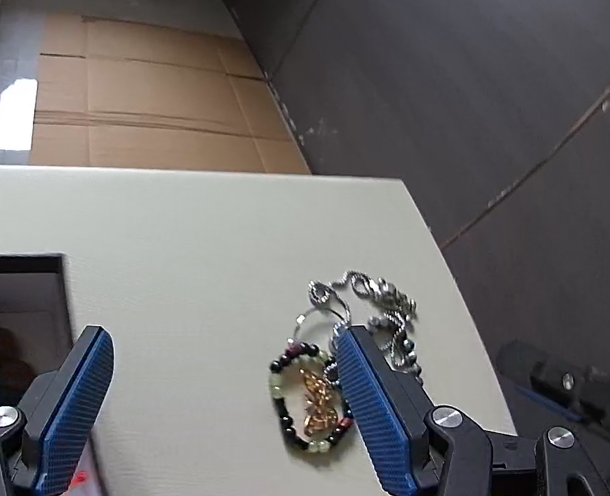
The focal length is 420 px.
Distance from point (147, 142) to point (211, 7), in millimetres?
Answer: Straight line: 839 mm.
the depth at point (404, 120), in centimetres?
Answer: 83.7 cm from the camera.
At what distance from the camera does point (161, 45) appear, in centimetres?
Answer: That's 109.1 cm.
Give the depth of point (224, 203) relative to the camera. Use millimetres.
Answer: 288 mm from the camera.
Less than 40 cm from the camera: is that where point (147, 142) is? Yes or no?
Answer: no
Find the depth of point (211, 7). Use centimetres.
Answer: Depth: 137.4 cm.
